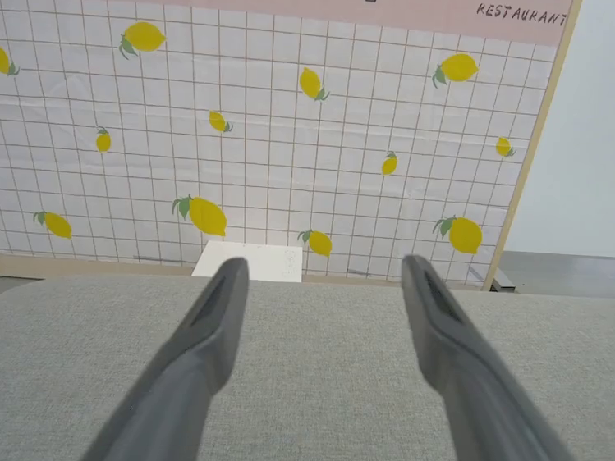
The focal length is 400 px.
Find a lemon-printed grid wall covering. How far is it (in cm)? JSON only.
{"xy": [166, 127], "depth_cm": 81.9}
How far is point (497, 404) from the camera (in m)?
0.075
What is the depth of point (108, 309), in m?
0.369
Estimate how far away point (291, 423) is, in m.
0.260
